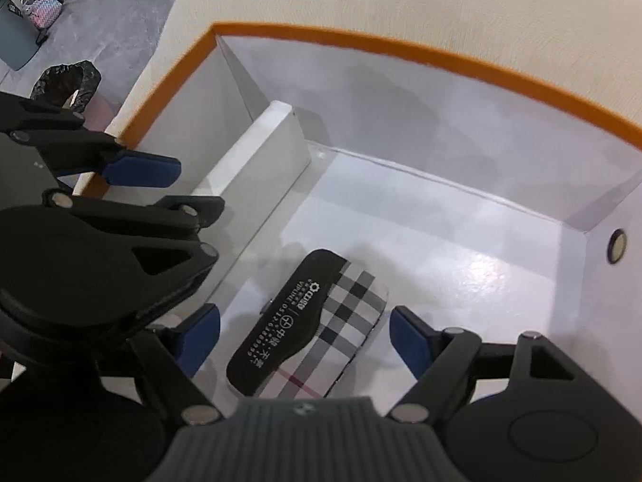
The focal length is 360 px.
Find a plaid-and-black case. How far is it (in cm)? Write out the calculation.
Pixel: (321, 317)
Edge pixels: (269, 306), (348, 363)
Size in the image = sqrt((348 - 269)^2 + (363 - 306)^2) = 97 px
True size ≈ 5.4 cm
Distance from the camera = focal length * true size / size in the image = 360 * 5.4 / 97 = 20.0 cm
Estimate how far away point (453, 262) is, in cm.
21.6
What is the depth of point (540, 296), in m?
0.192
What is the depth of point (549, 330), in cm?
18.3
